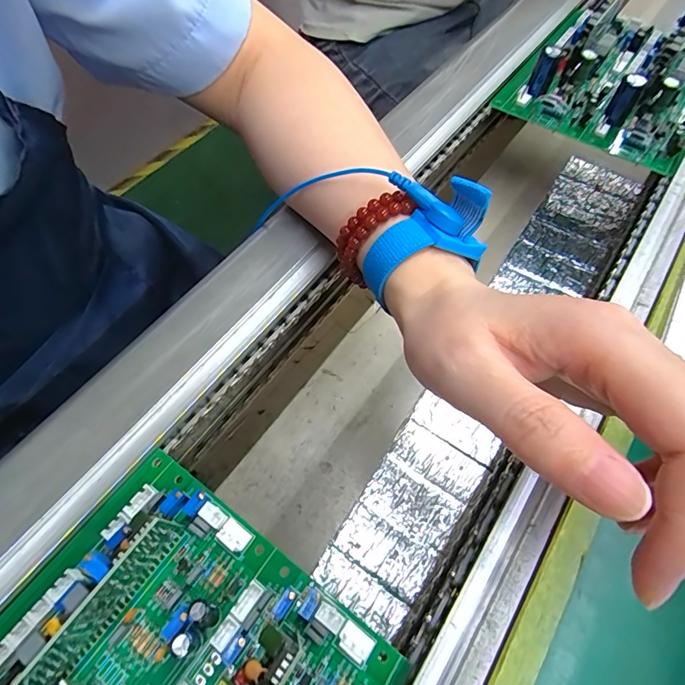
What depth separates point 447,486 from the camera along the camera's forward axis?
286 millimetres

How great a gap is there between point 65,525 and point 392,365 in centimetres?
22.0

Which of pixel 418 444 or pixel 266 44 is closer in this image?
pixel 266 44

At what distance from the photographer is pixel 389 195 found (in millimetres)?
193

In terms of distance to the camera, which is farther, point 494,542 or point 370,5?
point 370,5

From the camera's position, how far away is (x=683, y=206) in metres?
0.258

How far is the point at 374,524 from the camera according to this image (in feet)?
0.919

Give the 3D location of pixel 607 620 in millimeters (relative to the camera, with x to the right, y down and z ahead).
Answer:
(95, 99, 160)

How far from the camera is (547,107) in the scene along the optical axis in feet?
1.012

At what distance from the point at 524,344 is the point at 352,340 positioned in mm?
223

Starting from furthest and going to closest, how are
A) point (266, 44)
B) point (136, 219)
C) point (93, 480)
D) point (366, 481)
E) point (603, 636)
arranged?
point (136, 219) > point (366, 481) > point (266, 44) > point (93, 480) > point (603, 636)

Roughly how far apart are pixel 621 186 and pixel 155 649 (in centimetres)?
49.3

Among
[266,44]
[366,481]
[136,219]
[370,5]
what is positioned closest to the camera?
[266,44]

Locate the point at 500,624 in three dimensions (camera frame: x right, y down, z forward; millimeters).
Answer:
(56, 100, 160)

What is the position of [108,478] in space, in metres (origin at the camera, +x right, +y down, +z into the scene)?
(-0.100, 0.058, 0.192)

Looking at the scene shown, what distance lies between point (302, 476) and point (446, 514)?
0.315ft

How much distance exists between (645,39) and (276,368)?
0.414m

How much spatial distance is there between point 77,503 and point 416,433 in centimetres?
19.9

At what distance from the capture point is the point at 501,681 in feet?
0.482

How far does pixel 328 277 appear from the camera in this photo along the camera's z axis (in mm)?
251

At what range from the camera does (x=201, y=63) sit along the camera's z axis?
0.766 feet

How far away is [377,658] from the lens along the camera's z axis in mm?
166
